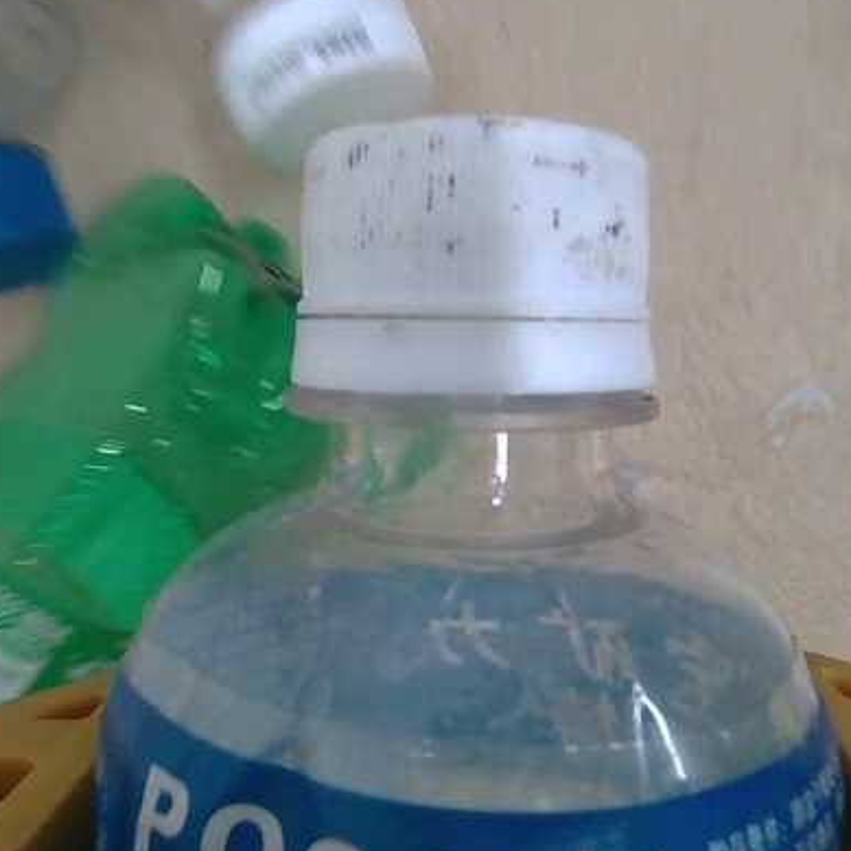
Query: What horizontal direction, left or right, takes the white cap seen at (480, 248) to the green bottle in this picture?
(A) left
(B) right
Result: A
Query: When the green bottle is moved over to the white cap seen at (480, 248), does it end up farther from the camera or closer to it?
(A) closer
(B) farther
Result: A
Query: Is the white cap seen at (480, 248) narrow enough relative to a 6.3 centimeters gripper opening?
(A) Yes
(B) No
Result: A
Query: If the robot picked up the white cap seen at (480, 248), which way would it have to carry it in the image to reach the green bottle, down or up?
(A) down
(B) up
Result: A
